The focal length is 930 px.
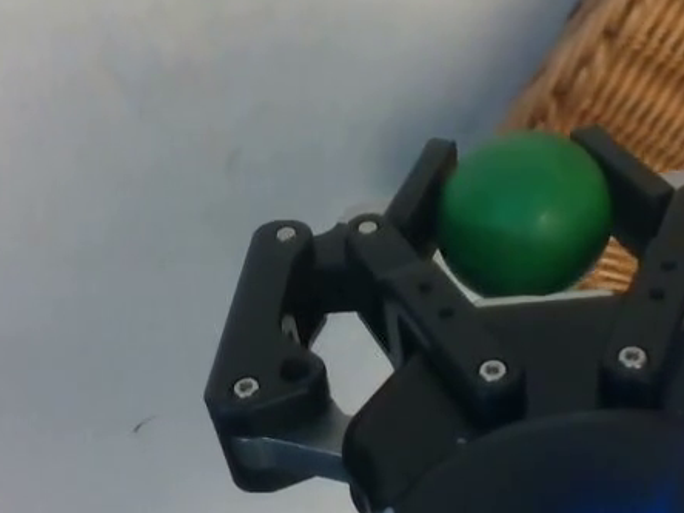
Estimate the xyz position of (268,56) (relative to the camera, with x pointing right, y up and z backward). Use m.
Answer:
(-0.027, 0.075, -0.358)

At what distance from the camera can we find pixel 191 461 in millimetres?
508

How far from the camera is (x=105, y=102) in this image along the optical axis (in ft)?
1.217

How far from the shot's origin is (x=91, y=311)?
1.442 ft

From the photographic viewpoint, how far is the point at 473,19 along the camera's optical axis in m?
0.347

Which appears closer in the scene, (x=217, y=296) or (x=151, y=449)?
(x=217, y=296)

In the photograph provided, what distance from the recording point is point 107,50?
35.7 cm

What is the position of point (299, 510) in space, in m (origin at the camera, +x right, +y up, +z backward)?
(-0.024, -0.146, -0.537)

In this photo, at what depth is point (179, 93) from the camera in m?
0.368

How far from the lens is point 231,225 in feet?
1.338

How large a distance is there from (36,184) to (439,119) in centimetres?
16.7

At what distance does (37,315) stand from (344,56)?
193mm

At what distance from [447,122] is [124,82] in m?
0.125

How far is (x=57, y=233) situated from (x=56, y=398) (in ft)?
0.346

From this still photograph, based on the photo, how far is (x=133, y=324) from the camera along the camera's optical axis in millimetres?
444

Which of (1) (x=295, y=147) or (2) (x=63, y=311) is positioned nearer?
(1) (x=295, y=147)

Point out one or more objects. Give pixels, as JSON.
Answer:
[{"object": "ball", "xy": [524, 210]}]

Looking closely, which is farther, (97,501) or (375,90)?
(97,501)
